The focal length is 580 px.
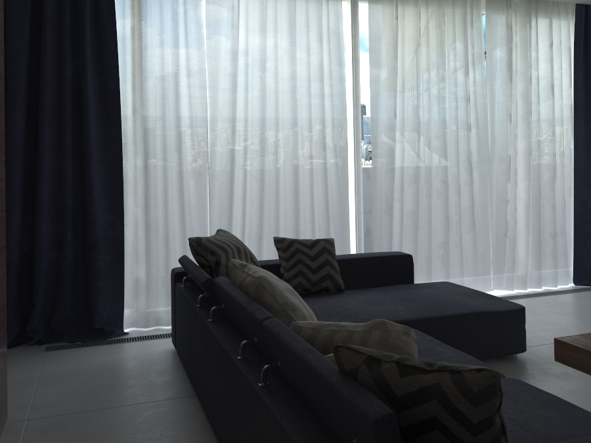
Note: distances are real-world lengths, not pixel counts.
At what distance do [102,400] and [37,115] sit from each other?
193 centimetres

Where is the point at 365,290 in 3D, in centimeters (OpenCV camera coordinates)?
(44, 43, 376)

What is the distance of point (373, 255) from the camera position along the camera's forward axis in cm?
398

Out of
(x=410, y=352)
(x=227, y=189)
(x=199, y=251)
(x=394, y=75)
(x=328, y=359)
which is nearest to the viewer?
(x=328, y=359)

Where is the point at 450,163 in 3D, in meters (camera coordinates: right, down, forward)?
(1.30, -0.49, 4.84)

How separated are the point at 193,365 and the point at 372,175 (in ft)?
7.38

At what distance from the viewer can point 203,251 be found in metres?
3.13

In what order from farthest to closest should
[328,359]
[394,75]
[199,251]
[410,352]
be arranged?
1. [394,75]
2. [199,251]
3. [410,352]
4. [328,359]

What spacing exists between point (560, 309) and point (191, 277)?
9.54ft

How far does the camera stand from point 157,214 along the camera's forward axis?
413cm

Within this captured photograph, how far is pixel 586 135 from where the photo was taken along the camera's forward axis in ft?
17.2

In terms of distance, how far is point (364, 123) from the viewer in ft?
15.6

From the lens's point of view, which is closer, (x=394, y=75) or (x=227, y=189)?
(x=227, y=189)

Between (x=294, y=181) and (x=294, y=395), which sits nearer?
(x=294, y=395)

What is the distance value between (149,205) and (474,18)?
3098 mm

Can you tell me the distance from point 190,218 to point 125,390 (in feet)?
4.81

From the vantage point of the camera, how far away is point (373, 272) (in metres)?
3.96

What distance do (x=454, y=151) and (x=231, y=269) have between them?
2.85 metres

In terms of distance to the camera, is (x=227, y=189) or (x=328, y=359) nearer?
(x=328, y=359)

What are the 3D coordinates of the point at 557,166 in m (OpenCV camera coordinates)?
(2.36, -0.50, 5.20)

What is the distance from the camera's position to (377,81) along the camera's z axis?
4518mm

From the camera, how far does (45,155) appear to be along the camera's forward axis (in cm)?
373

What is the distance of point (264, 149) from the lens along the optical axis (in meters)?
4.29
